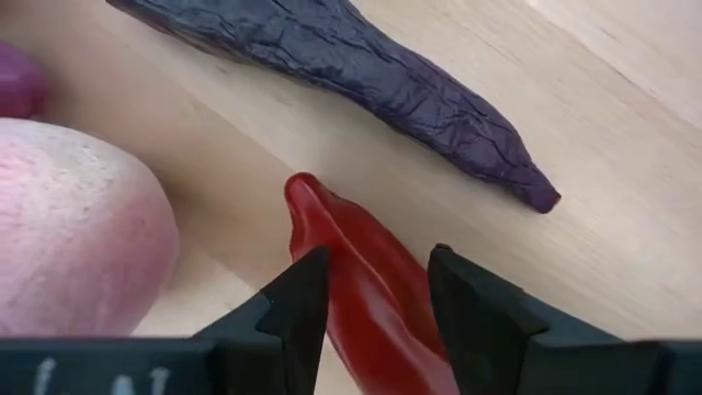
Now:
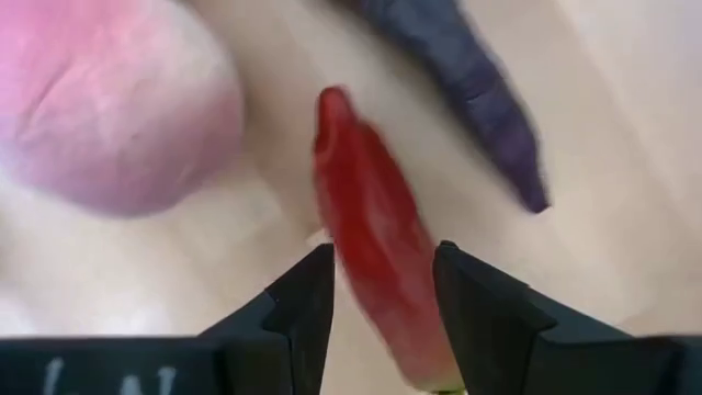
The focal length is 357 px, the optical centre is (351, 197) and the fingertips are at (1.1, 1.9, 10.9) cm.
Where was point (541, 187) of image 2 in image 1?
[538, 179]
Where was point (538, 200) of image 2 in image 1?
[541, 194]
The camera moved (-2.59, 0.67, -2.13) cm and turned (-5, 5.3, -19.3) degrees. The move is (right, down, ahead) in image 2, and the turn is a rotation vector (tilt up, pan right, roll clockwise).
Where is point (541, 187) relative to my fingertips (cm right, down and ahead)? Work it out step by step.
Match in image 1: (538, 179)
Lens distortion: small
Corrected for the turn = (538, 179) rotated by (5, -5.3, 19.3) degrees = (499, 205)
Shift in x = 499 - 541 = -42 px
Pixels from centre = 499 - 351 = 148 px
Depth = (focal length * move right - pixels from centre * move ahead) / shift = (357 * (-2.59) - 148 * (-2.13)) / (-42) = (-924.63 - (-315.24)) / (-42) = -609.39 / (-42) = 14.5 cm
Right of the camera = (x - centre x) * depth / focal length = (541 - 351) * 14.5 / 357 = 7.7 cm
Down from the camera = (y - centre y) * depth / focal length = (187 - 197) * 14.5 / 357 = -0.4 cm
From the fingertips = (right, down, depth) - fingertips = (7.7, -0.4, 14.5) - (1.1, 1.9, 10.9) = (6.6, -2.3, 3.6) cm
Between the fingers? no
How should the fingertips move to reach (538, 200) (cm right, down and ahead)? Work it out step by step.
Match in image 1: (541, 194)
Lens distortion: small
Corrected for the turn = (541, 194) rotated by (5, -5.3, 19.3) degrees = (497, 219)
Shift in x = 497 - 538 = -41 px
Pixels from centre = 497 - 351 = 146 px
Depth = (focal length * move right - pixels from centre * move ahead) / shift = (357 * (-2.59) - 146 * (-2.13)) / (-41) = (-924.63 - (-310.98)) / (-41) = -613.65 / (-41) = 15.0 cm
Right of the camera = (x - centre x) * depth / focal length = (538 - 351) * 15.0 / 357 = 7.9 cm
Down from the camera = (y - centre y) * depth / focal length = (200 - 197) * 15.0 / 357 = 0.1 cm
From the fingertips = (right, down, depth) - fingertips = (7.9, 0.1, 15.0) - (1.1, 1.9, 10.9) = (6.8, -1.8, 4.1) cm
Between the fingers? no
